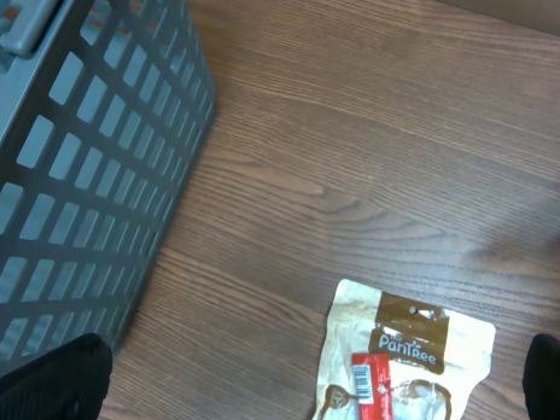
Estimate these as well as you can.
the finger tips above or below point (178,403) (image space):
above
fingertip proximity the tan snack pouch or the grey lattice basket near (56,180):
the grey lattice basket
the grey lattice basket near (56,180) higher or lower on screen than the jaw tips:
higher
